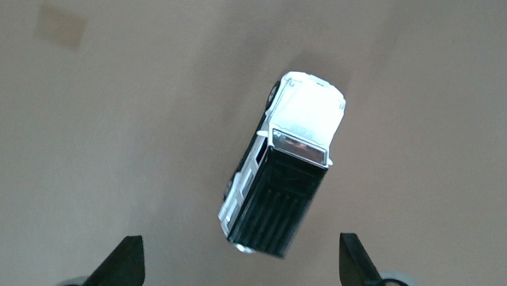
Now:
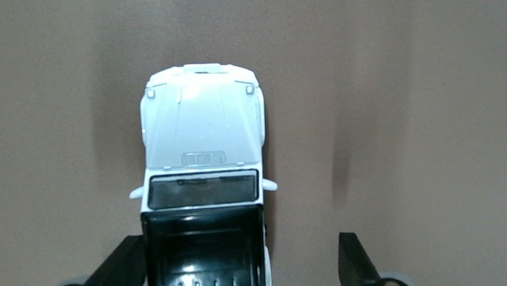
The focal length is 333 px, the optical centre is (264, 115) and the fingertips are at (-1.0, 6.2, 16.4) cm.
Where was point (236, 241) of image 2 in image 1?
[306, 182]
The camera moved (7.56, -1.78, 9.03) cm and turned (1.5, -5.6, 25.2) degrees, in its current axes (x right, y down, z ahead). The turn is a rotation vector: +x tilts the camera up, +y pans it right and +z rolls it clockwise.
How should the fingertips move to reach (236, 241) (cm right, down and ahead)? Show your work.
In image 1: (306, 182)
Lens distortion: small
With the camera's turn undone = (306, 182) rotated by (-1.5, 5.6, -25.2) degrees = (366, 160)
Shift in x = 366 - 236 = 130 px
Pixels from centre = 366 - 264 = 102 px
Depth = (focal length * move right - pixels from centre * move ahead) / shift = (333 * 7.56 - 102 * 9.03) / 130 = (2517.48 - 921.06) / 130 = 1596.42 / 130 = 12.3 cm
Right of the camera = (x - centre x) * depth / focal length = (236 - 264) * 12.3 / 333 = -1.0 cm
Down from the camera = (y - centre y) * depth / focal length = (241 - 115) * 12.3 / 333 = 4.7 cm
Offset = (right, down, depth) - fingertips = (-1.0, 4.7, 12.3) - (-1.0, 6.2, 16.4) = (0.0, -1.5, -4.1) cm
Is that point where the fingertips would close? no
